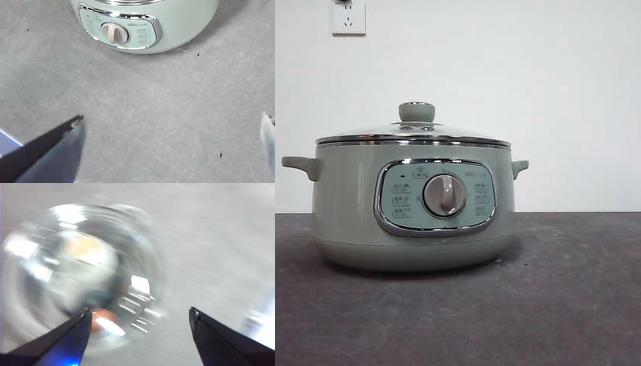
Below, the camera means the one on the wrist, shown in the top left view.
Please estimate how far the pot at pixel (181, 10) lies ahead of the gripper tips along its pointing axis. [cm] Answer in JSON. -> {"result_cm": 33.9}
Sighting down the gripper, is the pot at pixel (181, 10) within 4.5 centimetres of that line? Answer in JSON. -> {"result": true}
